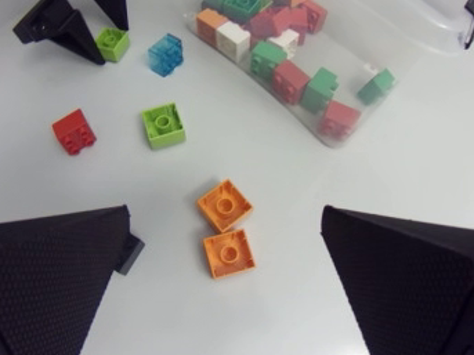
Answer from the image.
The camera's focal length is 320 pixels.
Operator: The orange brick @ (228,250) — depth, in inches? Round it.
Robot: 9
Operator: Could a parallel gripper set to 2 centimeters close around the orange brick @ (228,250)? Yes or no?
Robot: no
